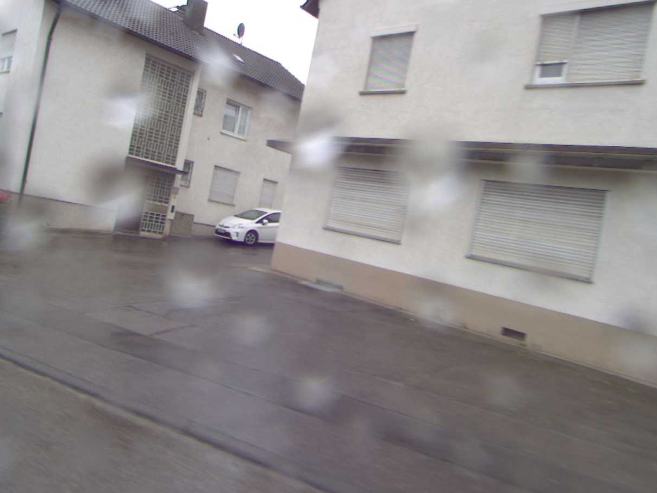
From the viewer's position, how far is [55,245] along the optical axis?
13.7 metres

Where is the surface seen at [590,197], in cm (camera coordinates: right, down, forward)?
(440, -81, 953)

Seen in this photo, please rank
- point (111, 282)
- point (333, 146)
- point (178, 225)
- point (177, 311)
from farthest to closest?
point (178, 225) → point (333, 146) → point (111, 282) → point (177, 311)

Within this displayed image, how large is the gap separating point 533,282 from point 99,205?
549 inches

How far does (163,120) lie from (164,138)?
64 cm

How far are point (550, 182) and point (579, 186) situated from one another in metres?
0.48

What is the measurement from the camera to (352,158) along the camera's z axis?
1276 cm

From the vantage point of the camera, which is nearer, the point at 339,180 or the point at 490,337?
the point at 490,337

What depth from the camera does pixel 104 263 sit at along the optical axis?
38.0 ft

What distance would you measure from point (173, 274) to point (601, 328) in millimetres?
7974

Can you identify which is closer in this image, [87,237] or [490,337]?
[490,337]

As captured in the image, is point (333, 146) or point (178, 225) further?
point (178, 225)

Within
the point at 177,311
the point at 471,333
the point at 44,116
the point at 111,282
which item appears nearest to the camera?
the point at 177,311

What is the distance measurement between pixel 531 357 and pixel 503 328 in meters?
1.33

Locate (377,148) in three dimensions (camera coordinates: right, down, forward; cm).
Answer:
(103, -204, 1172)

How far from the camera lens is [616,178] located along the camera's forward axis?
30.4 ft

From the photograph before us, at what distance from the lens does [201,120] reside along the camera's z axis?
21135mm

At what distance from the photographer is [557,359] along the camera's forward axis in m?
9.22

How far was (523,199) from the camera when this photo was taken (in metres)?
10.2

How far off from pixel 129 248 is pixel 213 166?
24.7ft

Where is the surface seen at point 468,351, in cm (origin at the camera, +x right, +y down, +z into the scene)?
(203, 149, 819)

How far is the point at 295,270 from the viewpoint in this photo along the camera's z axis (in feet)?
44.6

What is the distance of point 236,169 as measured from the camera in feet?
75.0
